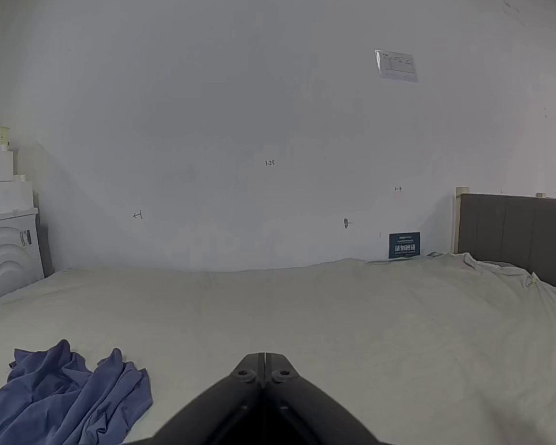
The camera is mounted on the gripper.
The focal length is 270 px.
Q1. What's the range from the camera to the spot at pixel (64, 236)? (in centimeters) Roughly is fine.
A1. 118

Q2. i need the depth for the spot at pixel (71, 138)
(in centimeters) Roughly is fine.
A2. 112

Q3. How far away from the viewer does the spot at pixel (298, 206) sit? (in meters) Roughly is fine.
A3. 1.21

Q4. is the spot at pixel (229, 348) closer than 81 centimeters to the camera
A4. Yep.

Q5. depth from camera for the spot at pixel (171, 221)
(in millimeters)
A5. 1194

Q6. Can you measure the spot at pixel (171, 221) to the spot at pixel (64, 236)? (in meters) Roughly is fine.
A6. 0.67

